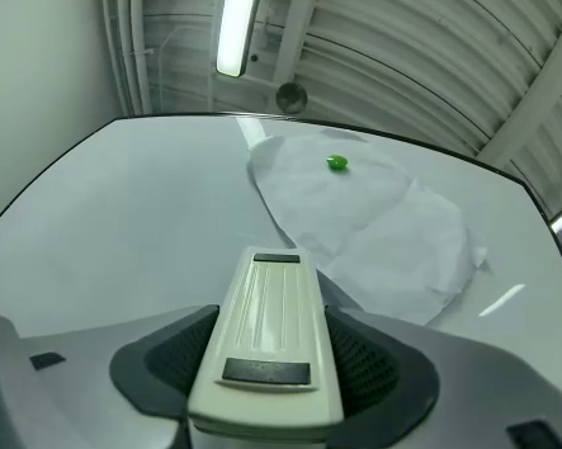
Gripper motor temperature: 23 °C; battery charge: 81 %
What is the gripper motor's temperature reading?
23 °C
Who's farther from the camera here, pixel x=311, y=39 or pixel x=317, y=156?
pixel x=311, y=39
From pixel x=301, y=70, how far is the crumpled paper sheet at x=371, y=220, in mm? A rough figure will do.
1503 mm
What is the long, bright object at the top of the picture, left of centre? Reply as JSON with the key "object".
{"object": "ceiling light"}
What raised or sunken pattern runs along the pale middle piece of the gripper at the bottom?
It has straight grooves running along its length.
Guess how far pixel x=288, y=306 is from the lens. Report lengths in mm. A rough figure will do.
106 mm
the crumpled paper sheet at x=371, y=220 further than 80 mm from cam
yep
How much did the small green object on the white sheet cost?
The photo can't show what the green object cost.
